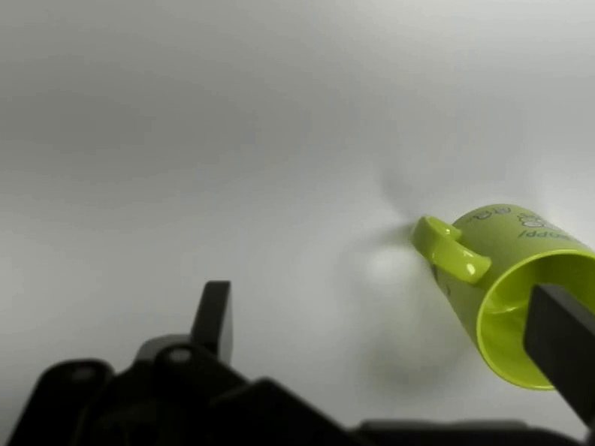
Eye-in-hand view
If I'm looking through this camera, how far away is the mug at (509, 237), in centimeters? 32.6 cm.
What's the range from the camera to the surface at (519, 174), in centimeters? 37.2 cm.
Depth estimate for the surface at (171, 11), please. In centimeters, please. 33.6 cm.
Please verify whether the lens is less than 72 cm from the surface at (362, 9). Answer yes or no. Yes.
How far from the surface at (291, 58) is the mug at (509, 237), in centimeters? 17.0 cm.
Using depth, how far is the surface at (171, 11) from the surface at (385, 67), in centimeters? 13.5 cm.
Please compute the straight-line distance between the surface at (343, 230) and the surface at (279, 102). In centimeters, please. 9.7 cm.
